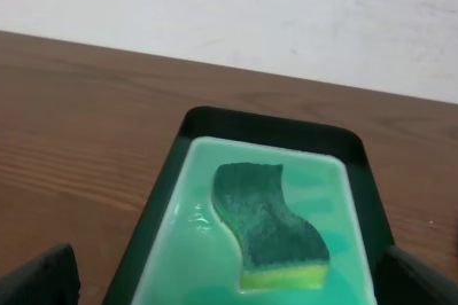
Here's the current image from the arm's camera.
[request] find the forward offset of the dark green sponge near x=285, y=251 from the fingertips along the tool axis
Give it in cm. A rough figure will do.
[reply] Approximately 15 cm.
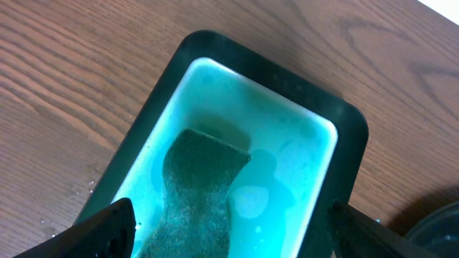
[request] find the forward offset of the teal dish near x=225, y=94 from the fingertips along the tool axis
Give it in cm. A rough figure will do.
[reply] Approximately 15 cm.
